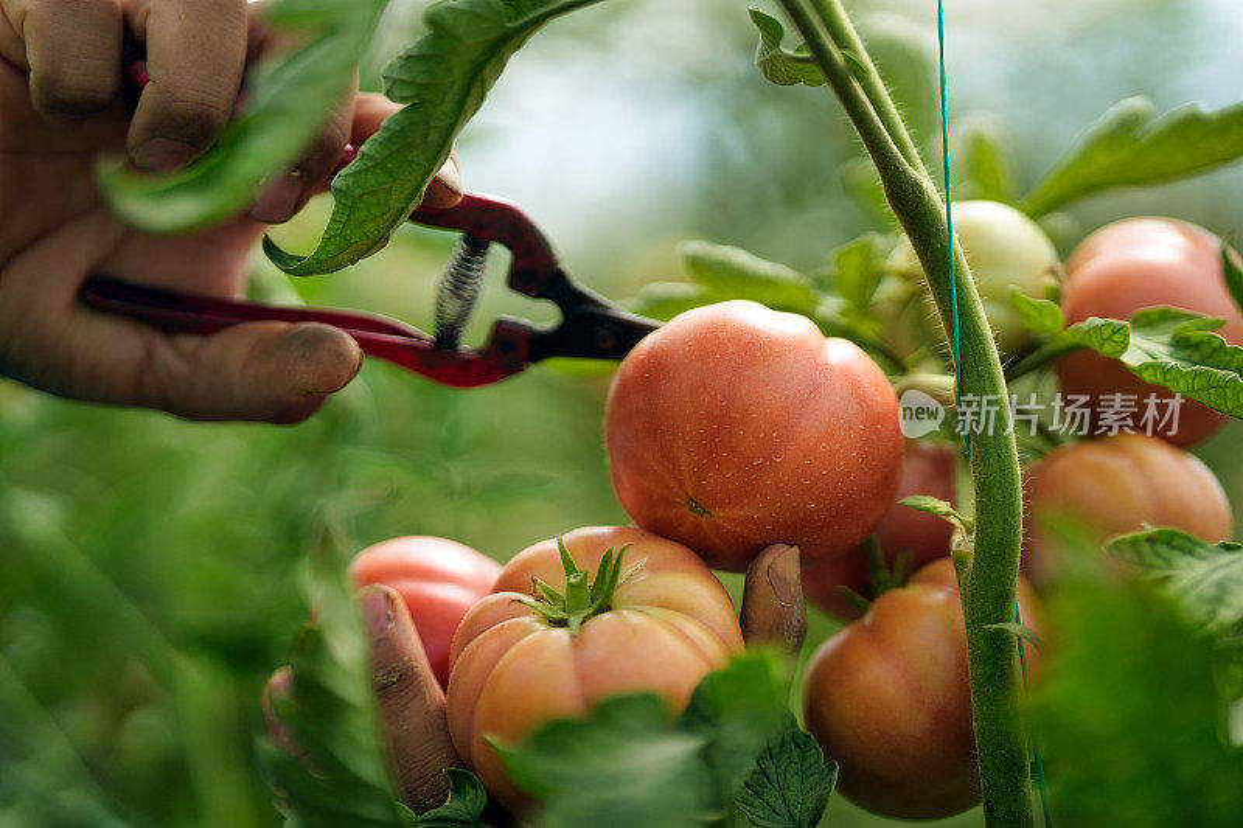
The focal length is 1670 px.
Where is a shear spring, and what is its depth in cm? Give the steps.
Position in the image: (459, 289)
Edge pixels: (443, 347), (474, 236)
Size in pixels = √((474 - 443)² + (347 - 236)²) = 115 px
Real size ≈ 3.6 cm
Distance = focal length · real size / size in pixels = 1670 · 3.6 / 115 = 52.3 cm
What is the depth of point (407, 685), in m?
0.45
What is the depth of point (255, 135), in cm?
36.2
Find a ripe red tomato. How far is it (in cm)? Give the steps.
Position in the image: (754, 435)
Edge pixels: (608, 407), (900, 463)
Size in pixels = √((900 - 608)² + (463 - 407)²) = 297 px
Real size ≈ 8.2 cm
Distance = focal length · real size / size in pixels = 1670 · 8.2 / 297 = 46.1 cm
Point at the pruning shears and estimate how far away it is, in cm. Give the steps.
Position in the image: (454, 302)
Edge pixels: (81, 297), (659, 325)
Size in pixels = √((659 - 81)² + (325 - 297)²) = 579 px
Real size ≈ 19.0 cm
Distance = focal length · real size / size in pixels = 1670 · 19.0 / 579 = 54.8 cm
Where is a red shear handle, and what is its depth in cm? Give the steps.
Position in the image: (355, 323)
Edge pixels: (81, 292), (529, 361)
Size in pixels = √((529 - 81)² + (361 - 292)²) = 453 px
Real size ≈ 15.1 cm
Distance = focal length · real size / size in pixels = 1670 · 15.1 / 453 = 55.7 cm
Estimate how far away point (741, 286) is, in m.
0.57
